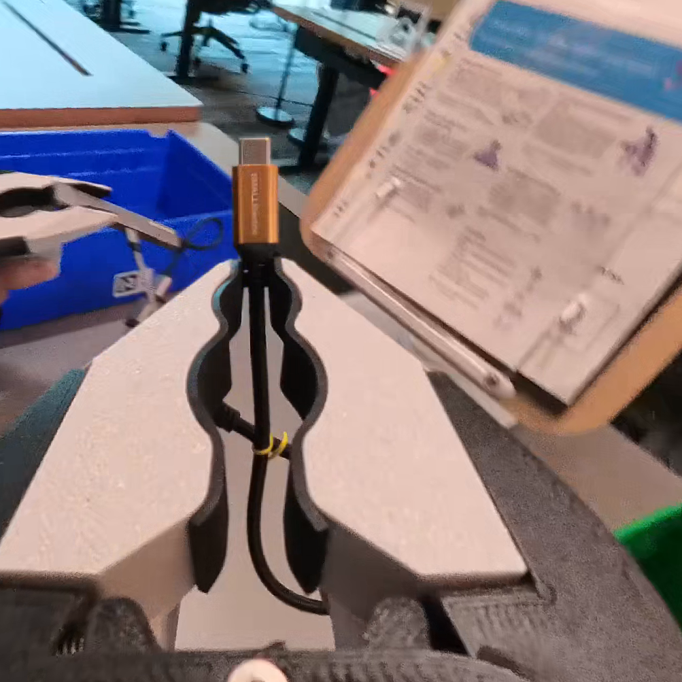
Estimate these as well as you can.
- range to the USB-C plug at (252, 202): 14.5 cm.
- nearest pick (the thin grey hub at (151, 230), the document stand at (593, 170)): The thin grey hub.
- the surface at (376, 162) distance from lens: 54.5 cm.
- the document stand at (593, 170) / the USB-C plug at (252, 202) distance: 39.8 cm.
